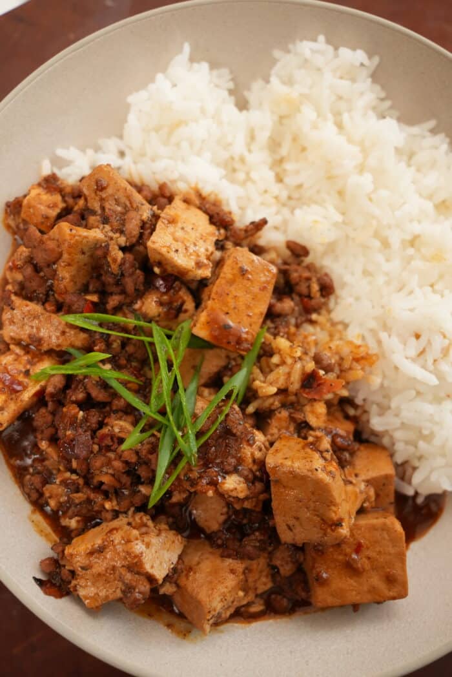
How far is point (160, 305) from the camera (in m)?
0.19
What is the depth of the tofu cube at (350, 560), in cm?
18.3
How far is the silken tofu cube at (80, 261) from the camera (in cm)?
19.5
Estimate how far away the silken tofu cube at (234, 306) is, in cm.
19.1
